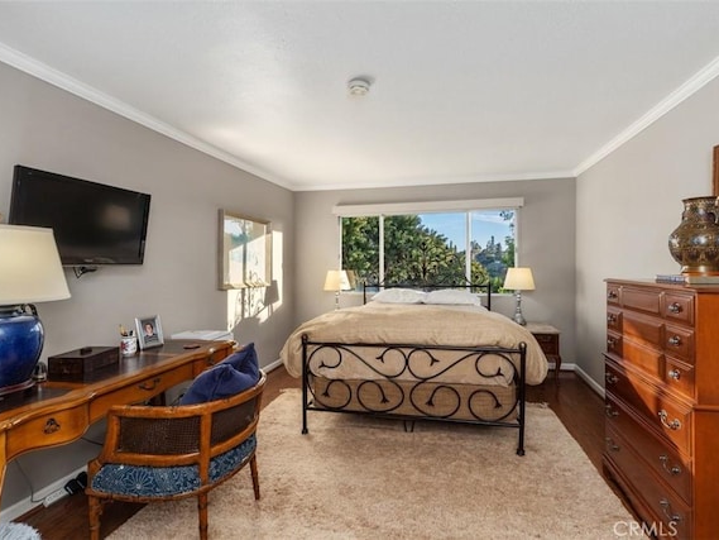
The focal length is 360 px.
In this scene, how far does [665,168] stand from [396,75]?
2170 mm

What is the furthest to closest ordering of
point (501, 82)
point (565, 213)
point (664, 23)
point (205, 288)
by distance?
point (565, 213)
point (205, 288)
point (501, 82)
point (664, 23)

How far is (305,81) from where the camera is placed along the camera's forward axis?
2.40 meters

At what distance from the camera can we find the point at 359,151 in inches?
153

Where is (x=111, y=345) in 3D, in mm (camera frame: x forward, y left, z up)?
(2732, 1801, -553)

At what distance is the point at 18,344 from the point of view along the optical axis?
5.33 ft

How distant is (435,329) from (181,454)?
1832 mm

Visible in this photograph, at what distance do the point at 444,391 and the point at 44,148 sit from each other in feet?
10.3

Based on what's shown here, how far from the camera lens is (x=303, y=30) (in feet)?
6.16

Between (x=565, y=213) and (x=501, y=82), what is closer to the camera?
(x=501, y=82)

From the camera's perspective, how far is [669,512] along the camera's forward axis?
164 cm

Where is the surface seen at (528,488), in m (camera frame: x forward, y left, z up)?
(2.20, -1.05, -1.35)

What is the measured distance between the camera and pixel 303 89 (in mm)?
2506

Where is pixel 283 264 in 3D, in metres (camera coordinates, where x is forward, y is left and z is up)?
(5.39, 1.10, 0.08)

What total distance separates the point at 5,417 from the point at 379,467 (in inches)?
78.1

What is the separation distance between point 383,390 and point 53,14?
298 cm

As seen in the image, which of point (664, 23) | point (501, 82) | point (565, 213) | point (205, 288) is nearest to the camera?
point (664, 23)

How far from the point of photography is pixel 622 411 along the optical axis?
210cm

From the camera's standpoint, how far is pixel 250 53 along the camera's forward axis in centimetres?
210

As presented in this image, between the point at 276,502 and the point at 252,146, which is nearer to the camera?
the point at 276,502

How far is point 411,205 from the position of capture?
5139 millimetres

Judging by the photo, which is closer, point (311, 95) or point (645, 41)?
point (645, 41)

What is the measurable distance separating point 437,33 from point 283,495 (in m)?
2.76
